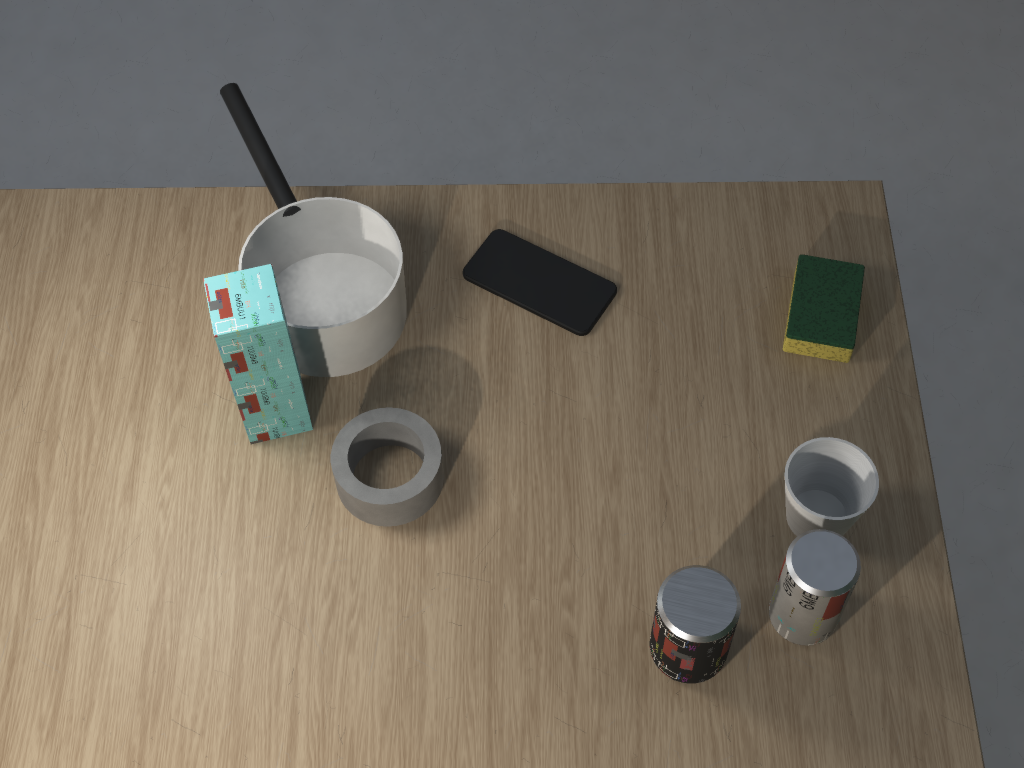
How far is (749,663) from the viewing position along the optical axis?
137.1 centimetres

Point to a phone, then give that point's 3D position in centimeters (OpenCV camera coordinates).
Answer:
(540, 282), at (3.1, -11.1, 159.7)

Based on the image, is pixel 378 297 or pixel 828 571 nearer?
pixel 828 571

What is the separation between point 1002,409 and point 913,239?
13.59 inches

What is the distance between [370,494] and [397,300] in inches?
8.65

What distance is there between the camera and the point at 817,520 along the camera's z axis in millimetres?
1369

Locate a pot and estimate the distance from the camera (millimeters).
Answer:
[325, 266], 1617 millimeters

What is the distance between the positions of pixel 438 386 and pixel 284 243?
0.773ft

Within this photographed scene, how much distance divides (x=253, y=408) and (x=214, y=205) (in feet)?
1.08

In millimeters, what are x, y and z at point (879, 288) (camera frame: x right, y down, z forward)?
(403, -105, 1596)

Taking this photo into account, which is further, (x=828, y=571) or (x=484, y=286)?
(x=484, y=286)

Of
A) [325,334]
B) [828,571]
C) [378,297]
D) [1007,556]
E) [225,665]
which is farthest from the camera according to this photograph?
[1007,556]

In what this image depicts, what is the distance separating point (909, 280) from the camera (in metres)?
2.40

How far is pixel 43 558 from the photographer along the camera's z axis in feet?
4.72

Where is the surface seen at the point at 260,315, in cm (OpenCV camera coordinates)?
(-23.2, -6.3, 134.2)

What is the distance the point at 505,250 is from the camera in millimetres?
1620

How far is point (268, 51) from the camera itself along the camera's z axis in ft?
8.84

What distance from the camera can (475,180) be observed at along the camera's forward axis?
8.284 feet

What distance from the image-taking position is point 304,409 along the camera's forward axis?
147.4cm
